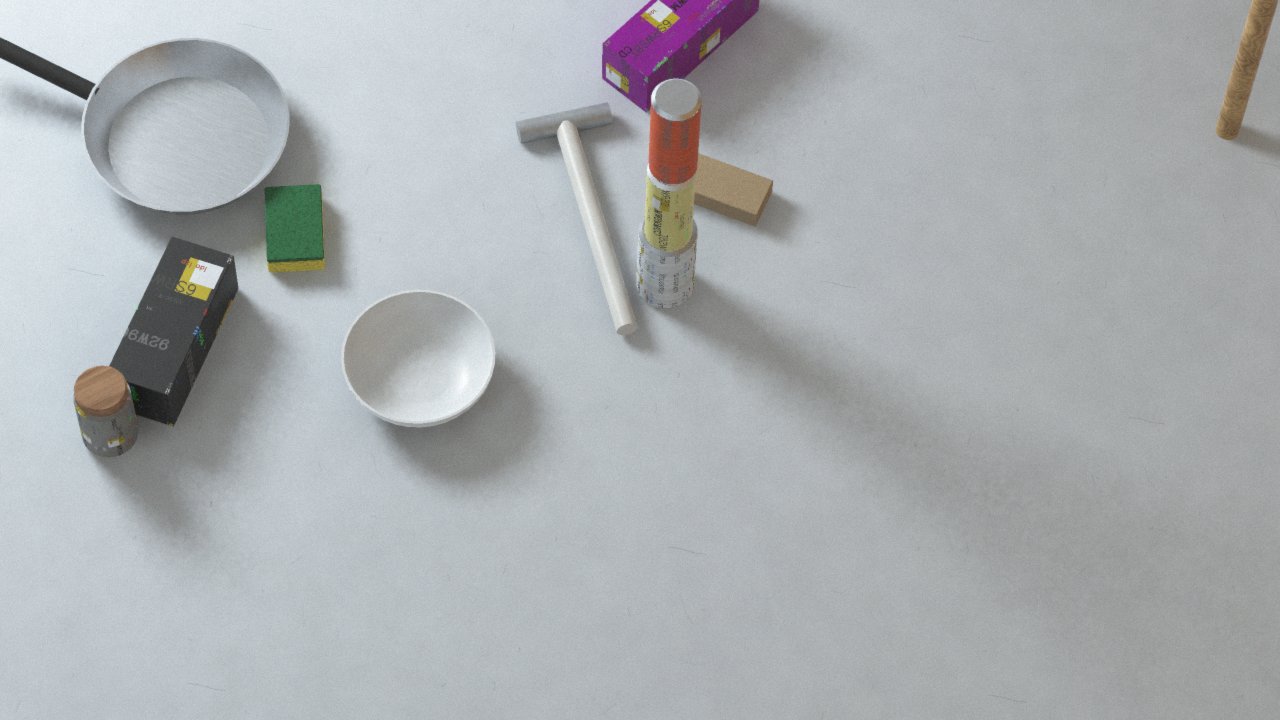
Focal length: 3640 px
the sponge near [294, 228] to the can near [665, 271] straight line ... 0.4m
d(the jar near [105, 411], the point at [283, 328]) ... 0.3m
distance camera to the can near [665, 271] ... 4.1m
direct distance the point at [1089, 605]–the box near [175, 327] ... 1.1m
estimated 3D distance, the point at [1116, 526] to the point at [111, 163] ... 1.2m
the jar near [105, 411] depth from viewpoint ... 3.9m
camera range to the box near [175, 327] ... 4.0m
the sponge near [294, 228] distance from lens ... 4.2m
